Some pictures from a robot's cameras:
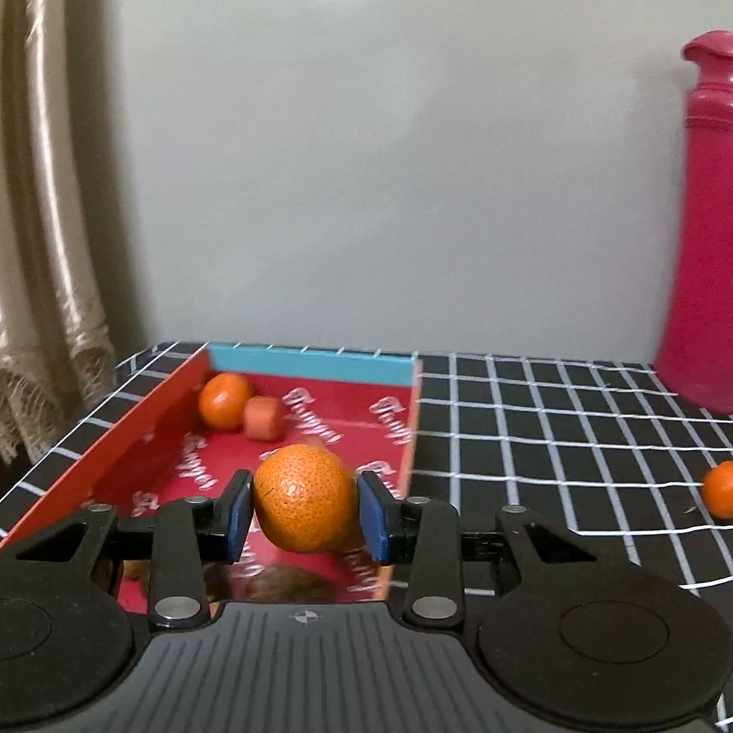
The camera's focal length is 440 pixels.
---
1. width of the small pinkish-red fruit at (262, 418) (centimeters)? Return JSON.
{"result_cm": 2.7}
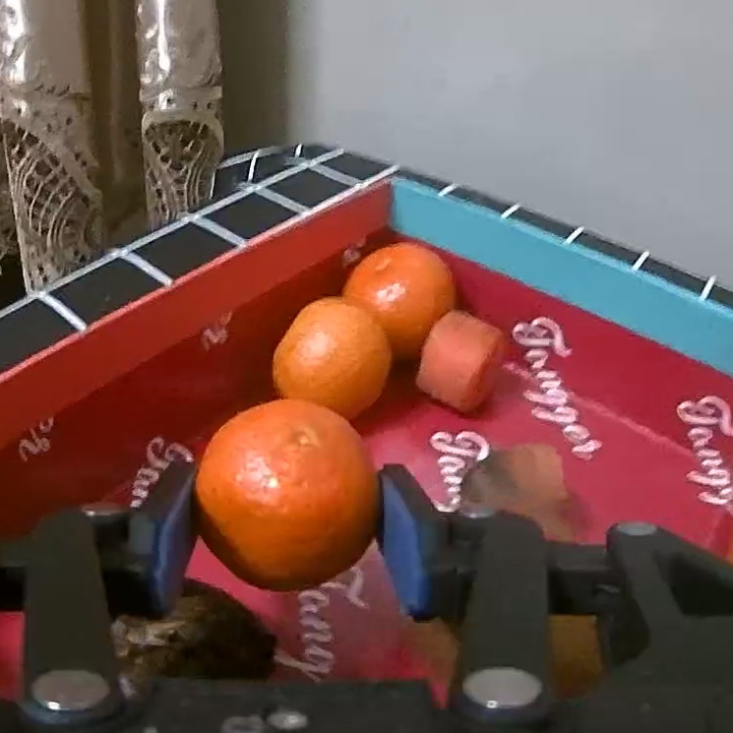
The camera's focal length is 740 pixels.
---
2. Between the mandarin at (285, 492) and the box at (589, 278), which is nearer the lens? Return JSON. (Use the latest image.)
{"result": "mandarin"}
